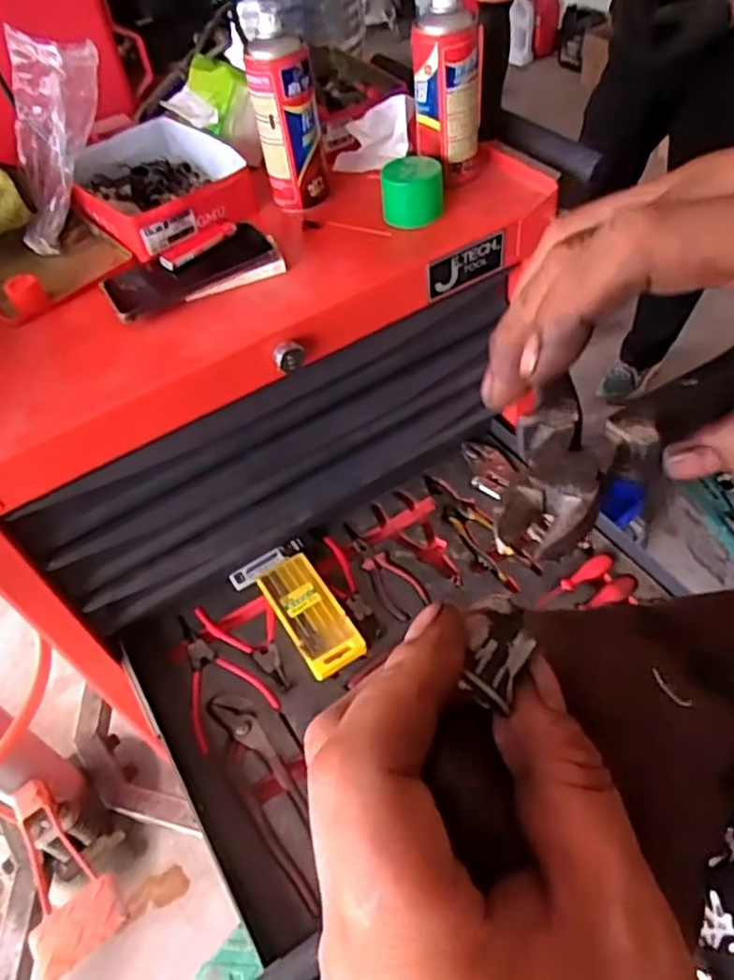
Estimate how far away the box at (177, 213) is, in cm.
79.3
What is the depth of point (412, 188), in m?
0.697
